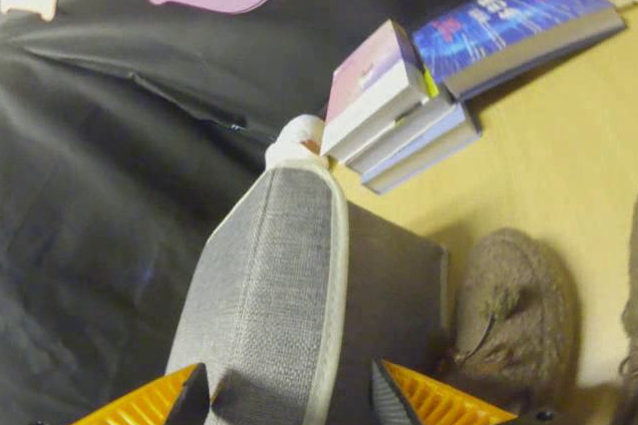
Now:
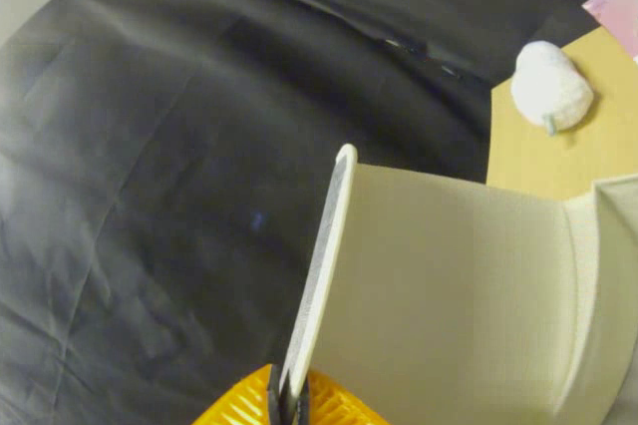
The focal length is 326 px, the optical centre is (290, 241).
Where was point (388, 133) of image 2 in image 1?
[198, 204]
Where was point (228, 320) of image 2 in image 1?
[83, 347]
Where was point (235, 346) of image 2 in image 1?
[93, 366]
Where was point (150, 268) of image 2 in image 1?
[28, 309]
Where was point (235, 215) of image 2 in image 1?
[82, 271]
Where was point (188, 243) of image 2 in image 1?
[52, 291]
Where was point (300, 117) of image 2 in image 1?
[129, 194]
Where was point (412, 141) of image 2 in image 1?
[216, 207]
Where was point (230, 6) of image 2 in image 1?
[92, 95]
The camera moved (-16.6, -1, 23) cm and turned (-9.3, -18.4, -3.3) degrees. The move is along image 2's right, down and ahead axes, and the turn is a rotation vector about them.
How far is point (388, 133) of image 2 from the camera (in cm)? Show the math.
Same point in image 1: (198, 204)
Lens distortion: too large to triangulate
Estimated depth ≈ 61.4 cm
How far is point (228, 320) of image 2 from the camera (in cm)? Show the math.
Same point in image 1: (83, 347)
Lens distortion: too large to triangulate
Estimated depth ≈ 54.6 cm
